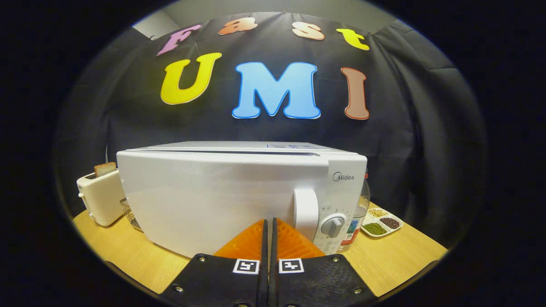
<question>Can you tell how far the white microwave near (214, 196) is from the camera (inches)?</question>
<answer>about 5.4 inches</answer>
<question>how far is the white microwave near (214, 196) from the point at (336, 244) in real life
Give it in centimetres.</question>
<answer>about 20.8 centimetres</answer>
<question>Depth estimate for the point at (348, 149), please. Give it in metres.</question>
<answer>about 0.561 metres</answer>
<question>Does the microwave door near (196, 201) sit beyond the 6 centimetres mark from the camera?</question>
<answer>yes</answer>
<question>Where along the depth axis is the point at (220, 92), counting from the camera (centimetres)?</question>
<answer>about 50.2 centimetres</answer>
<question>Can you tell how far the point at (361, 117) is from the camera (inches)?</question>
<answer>about 21.5 inches</answer>
